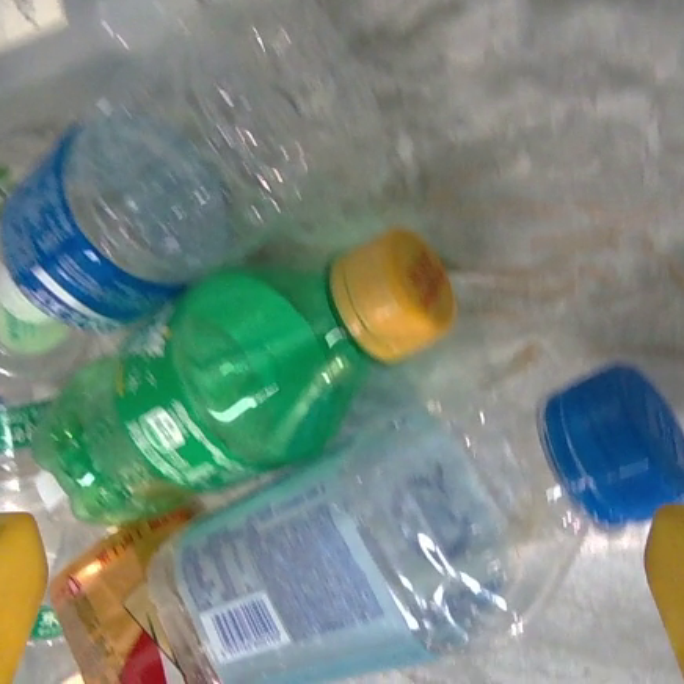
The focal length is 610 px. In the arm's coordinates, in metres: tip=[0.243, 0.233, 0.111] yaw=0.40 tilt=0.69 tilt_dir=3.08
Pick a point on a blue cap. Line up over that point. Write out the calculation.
Blue cap: at (618, 452)
Spot straight below the gripper: (546, 394)
Error right in the image ≈ 0.027 m
Error up in the image ≈ 0.002 m
Image right, in the arm's axes = (cos(yaw), sin(yaw)) = (cos(0.40), sin(0.40)) = (0.921, 0.389)
Image up, in the arm's axes = (-sin(yaw), cos(yaw)) = (-0.389, 0.921)
Move = error right × image right + error up × image up = 0.027 × (0.921, 0.389) + 0.002 × (-0.389, 0.921) = (0.024, 0.012) m
Goal = tip + move = (0.243, 0.233) + (0.024, 0.012) = (0.267, 0.245) m
Distance to move = √(0.024² + 0.012²) = 0.027 m
Lined up already (within 0.02 m)? 0.027 ≥ 0.02, so no
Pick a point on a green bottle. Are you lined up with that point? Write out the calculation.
Green bottle: at (232, 389)
Spot straight below the gripper: (546, 394)
Error right in the image ≈ -0.062 m
Error up in the image ≈ 0.005 m
Image right, in the arm's axes = (cos(yaw), sin(yaw)) = (cos(0.40), sin(0.40)) = (0.921, 0.389)
Image up, in the arm's axes = (-sin(yaw), cos(yaw)) = (-0.389, 0.921)
Move = error right × image right + error up × image up = -0.062 × (0.921, 0.389) + 0.005 × (-0.389, 0.921) = (-0.059, -0.020) m
Goal = tip + move = (0.243, 0.233) + (-0.059, -0.020) = (0.184, 0.213) m
Distance to move = √((-0.059)² + (-0.020)²) = 0.062 m
Lined up (within 0.02 m)? 0.062 ≥ 0.02, so no
